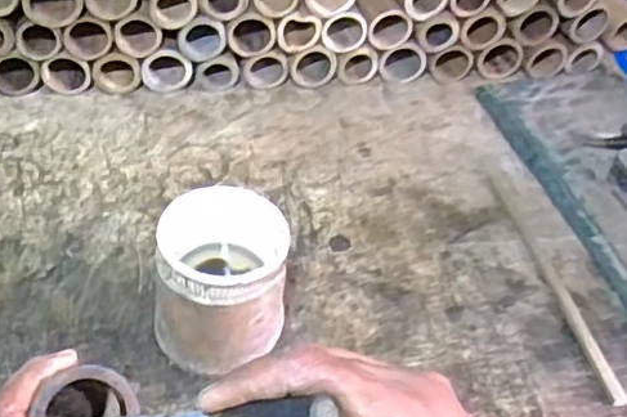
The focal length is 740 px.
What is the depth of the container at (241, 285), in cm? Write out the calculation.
Endpoints: (222, 184), (222, 374)
Physical span ≈ 14.7 cm
Apparent span = 374 − 184 = 190 px
Distance from the camera = focal length × physical span / apparent span = 740 × 14.7 / 190 = 57.3 cm
